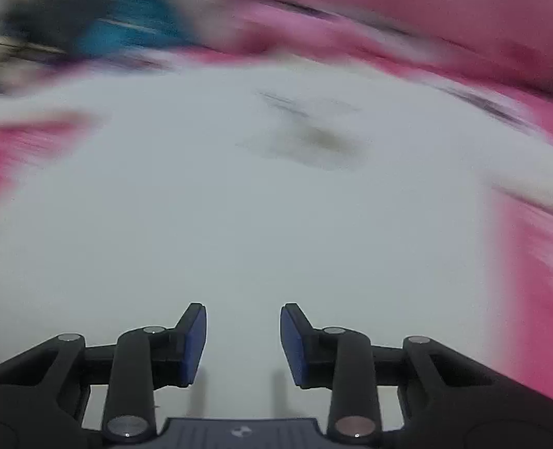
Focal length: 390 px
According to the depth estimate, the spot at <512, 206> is 11 inches from the camera.
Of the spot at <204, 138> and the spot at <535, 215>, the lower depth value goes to the spot at <535, 215>.
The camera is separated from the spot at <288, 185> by 12 inches.
